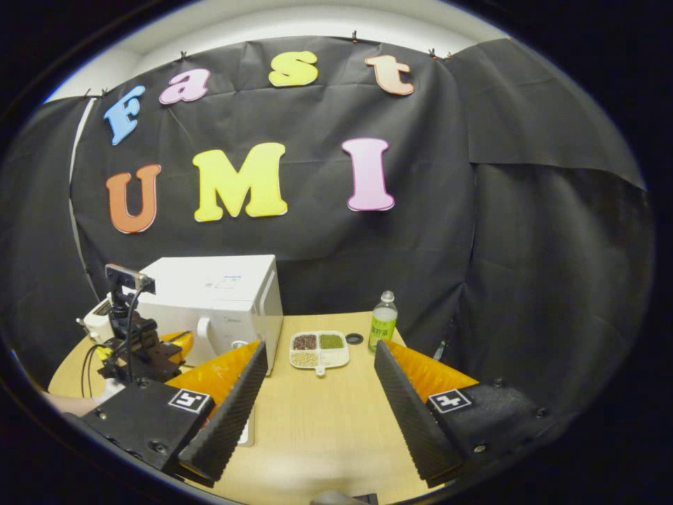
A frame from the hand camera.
camera-to-point at x=414, y=307 distance (centimetres) ... 93.0
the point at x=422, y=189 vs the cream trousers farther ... Cream trousers not found.
microwave pixel ... x=214, y=294
